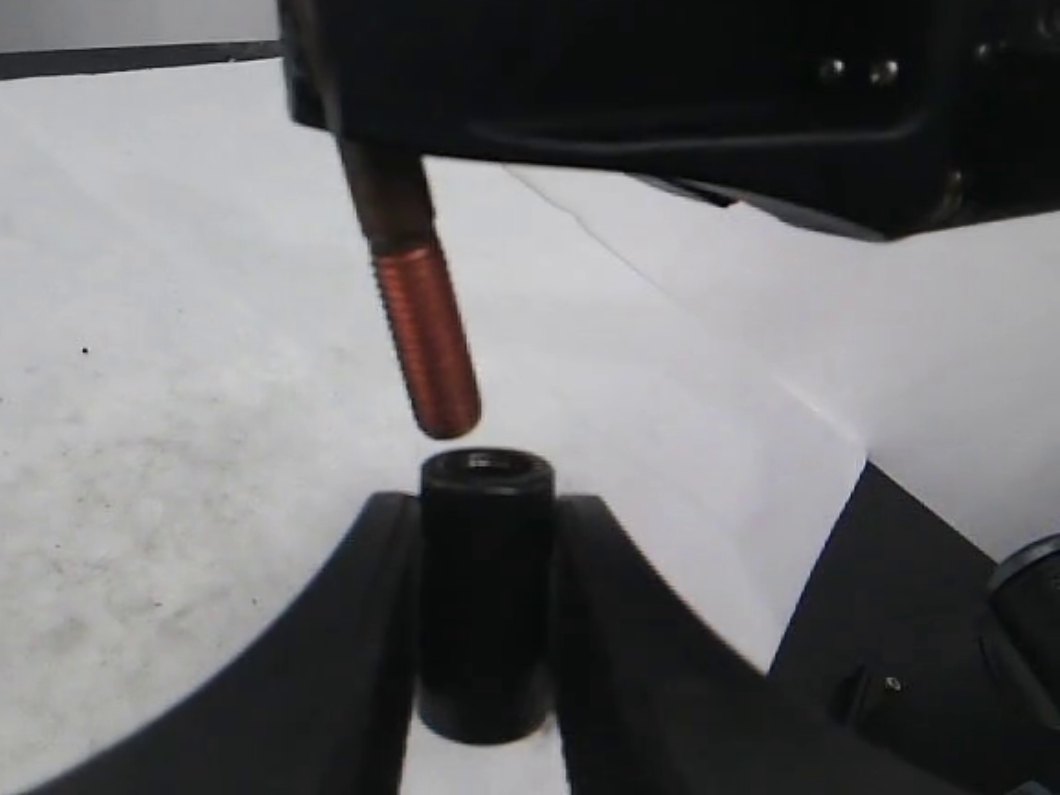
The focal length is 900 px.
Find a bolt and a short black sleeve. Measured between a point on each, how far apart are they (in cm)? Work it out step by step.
Bolt: at (419, 307), depth: about 11.4 cm
Short black sleeve: at (485, 619), depth: about 10.6 cm
Gap across the image: about 3.7 cm
Depth gap = 11.4 - 10.6 = 0.8 cm
Distance = sqrt(gap across the image^2 + depth gap^2) = sqrt(3.7^2 + 0.8^2) = 3.8 cm
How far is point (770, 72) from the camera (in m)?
0.110
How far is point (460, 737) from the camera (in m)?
0.108
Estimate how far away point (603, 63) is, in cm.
10.2
